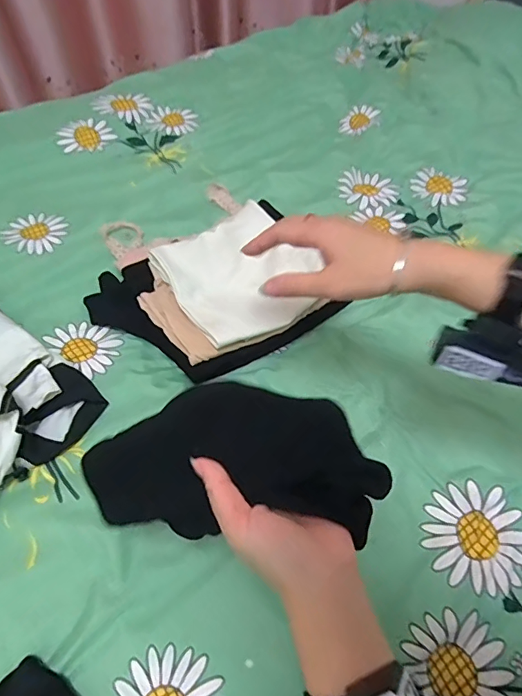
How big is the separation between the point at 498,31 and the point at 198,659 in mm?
1123

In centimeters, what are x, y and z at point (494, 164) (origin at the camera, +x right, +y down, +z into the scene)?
(38.5, -30.2, 78.1)

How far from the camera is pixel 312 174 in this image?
2.524ft

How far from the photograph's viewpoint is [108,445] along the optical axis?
1.174 ft

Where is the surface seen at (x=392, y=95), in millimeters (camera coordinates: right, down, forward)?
(249, -478, 899)

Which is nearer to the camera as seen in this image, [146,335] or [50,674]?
[50,674]

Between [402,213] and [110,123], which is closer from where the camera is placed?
[402,213]

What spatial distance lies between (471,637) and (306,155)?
70.3cm

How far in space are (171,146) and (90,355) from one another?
0.441 m

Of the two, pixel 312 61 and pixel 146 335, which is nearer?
pixel 146 335

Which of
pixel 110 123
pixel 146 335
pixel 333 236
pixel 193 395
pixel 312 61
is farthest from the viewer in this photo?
pixel 312 61

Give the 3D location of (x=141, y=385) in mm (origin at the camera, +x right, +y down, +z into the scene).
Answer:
(-137, 43, 543)

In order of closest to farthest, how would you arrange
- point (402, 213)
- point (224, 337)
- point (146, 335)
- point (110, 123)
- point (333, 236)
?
point (333, 236) < point (224, 337) < point (146, 335) < point (402, 213) < point (110, 123)

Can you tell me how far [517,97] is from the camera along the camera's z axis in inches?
33.28

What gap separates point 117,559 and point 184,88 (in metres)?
0.874

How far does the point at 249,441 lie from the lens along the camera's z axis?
0.359 meters

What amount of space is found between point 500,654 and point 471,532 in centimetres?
9.9

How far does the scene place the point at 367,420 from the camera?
528 millimetres

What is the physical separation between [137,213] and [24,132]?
0.297m

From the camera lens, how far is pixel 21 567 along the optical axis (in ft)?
1.377

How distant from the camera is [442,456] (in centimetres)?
50.1

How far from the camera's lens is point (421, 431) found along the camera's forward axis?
51.7 centimetres

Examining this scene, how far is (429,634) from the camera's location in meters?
0.403
